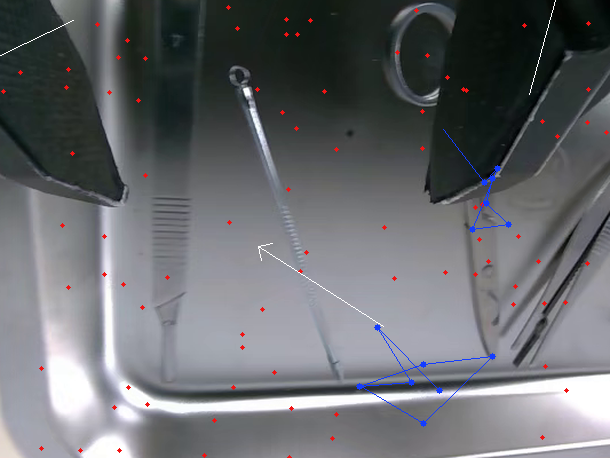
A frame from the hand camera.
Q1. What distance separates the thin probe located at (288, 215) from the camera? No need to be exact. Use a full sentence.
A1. The thin probe located at (288, 215) appears at a camera distance of 12cm.

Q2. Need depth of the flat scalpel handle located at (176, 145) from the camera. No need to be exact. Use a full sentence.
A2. By my estimate, the flat scalpel handle located at (176, 145) is 11cm from the camera.

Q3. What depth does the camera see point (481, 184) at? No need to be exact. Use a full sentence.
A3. The camera sees point (481, 184) at a depth of 7cm.

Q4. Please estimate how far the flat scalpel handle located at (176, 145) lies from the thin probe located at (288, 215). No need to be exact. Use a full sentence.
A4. The thin probe located at (288, 215) lies at a distance from the flat scalpel handle located at (176, 145) of about 3cm.

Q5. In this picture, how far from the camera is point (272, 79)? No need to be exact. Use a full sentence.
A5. Relative to the camera, point (272, 79) sits at a depth of 11cm.

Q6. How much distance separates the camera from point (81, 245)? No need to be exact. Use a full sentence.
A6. Measured from the camera, point (81, 245) is 11cm away.

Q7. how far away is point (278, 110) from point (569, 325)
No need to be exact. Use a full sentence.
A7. The vector from point (569, 325) to point (278, 110) has a length of 14cm.

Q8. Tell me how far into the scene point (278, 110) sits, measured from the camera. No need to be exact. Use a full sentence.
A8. The distance between the lens and point (278, 110) is 11cm.

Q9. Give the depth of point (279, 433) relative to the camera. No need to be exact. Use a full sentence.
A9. Along the camera's viewing axis, point (279, 433) is 14cm out.

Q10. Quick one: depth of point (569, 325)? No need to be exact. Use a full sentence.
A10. The camera depth at point (569, 325) is 17cm.

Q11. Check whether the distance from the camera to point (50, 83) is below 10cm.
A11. yes

